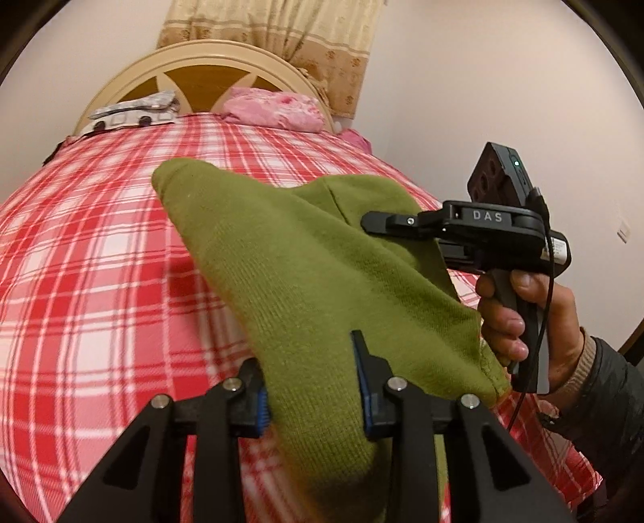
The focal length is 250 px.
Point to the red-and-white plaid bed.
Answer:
(100, 250)

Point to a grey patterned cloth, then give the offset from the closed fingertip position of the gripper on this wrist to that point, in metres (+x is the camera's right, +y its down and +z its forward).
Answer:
(137, 111), offset (-0.933, -0.894, 0.690)

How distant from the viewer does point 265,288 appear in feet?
0.319

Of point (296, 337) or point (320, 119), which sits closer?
point (296, 337)

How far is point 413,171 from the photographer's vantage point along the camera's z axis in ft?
5.622

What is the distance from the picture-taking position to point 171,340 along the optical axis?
0.190m

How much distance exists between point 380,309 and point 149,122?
1.400 m

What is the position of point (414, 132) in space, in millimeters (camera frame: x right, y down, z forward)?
(788, -1125, 1600)

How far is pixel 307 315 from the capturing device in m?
0.093

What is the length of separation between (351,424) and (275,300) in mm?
54

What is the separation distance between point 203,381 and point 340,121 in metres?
1.989

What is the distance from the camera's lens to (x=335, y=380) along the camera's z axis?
0.262ft

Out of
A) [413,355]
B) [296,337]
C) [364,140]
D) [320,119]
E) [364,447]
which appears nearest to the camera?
[364,447]

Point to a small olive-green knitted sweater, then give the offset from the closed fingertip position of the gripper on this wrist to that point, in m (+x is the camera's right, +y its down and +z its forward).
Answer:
[306,258], offset (-0.004, -0.043, -0.015)

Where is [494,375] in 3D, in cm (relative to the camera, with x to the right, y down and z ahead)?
(12.7, 7.1, 13.0)

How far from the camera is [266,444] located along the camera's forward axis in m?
0.143

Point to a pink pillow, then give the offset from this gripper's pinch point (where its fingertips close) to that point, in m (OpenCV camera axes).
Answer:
(273, 109), offset (-0.216, -0.909, 0.946)

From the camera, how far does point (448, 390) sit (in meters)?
0.128

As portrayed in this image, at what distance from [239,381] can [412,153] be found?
2.055m

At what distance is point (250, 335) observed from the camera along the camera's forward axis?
0.093 m

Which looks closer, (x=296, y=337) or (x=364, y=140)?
(x=296, y=337)
